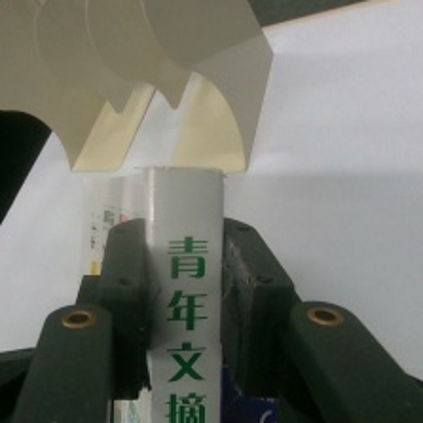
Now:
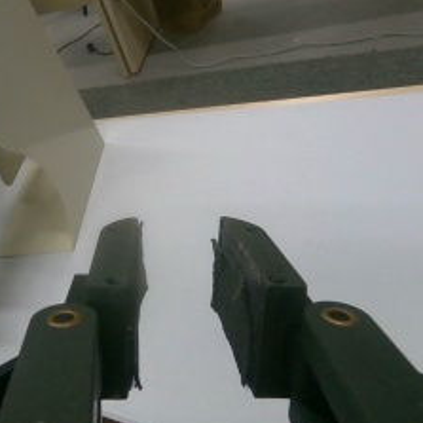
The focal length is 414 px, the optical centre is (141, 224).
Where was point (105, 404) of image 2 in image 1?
hidden
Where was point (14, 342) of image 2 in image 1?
hidden
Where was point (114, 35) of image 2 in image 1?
out of view
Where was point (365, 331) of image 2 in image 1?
on the gripper
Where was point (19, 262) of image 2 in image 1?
hidden
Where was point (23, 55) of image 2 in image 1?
out of view
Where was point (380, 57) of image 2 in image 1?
out of view
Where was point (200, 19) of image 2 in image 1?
out of view
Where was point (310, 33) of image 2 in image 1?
out of view
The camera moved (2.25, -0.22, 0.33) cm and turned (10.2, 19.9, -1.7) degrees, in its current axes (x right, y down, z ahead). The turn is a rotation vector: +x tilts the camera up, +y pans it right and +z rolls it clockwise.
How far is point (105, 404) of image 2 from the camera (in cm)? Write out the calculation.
Same point in image 1: hidden, so can't triangulate
Estimated depth ≈ 26.0 cm
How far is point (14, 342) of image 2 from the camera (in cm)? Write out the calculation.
Same point in image 1: hidden, so can't triangulate
Estimated depth ≈ 31.4 cm
